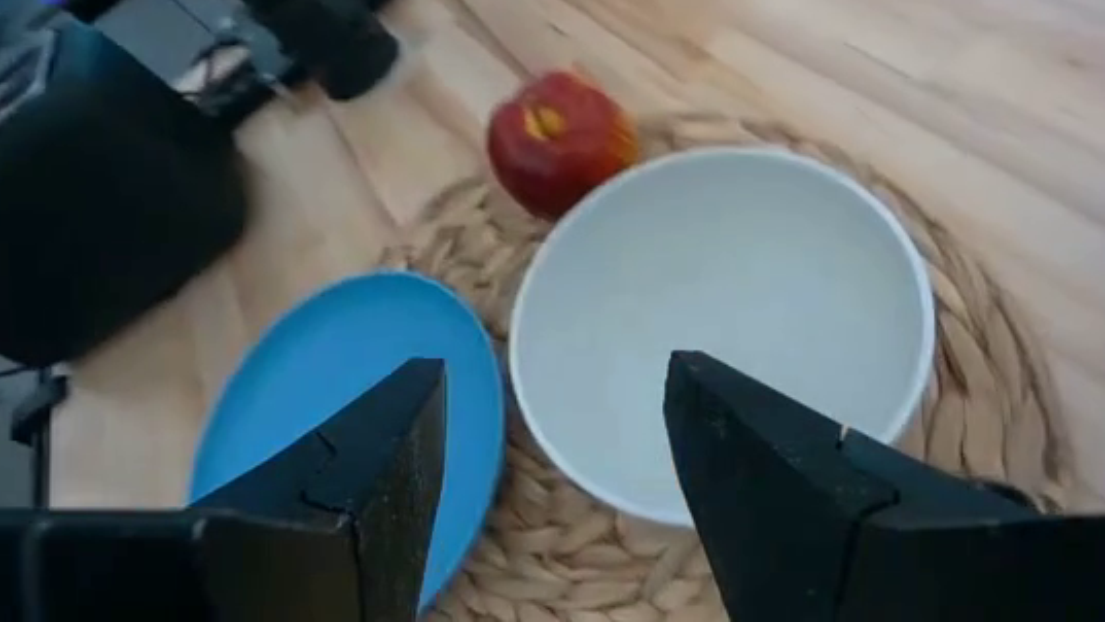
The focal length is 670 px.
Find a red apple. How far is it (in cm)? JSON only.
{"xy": [560, 139], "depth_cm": 32.1}
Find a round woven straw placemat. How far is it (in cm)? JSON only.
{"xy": [970, 417], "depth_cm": 25.4}
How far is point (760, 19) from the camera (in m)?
0.422
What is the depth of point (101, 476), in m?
0.477
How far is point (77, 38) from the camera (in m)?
0.478
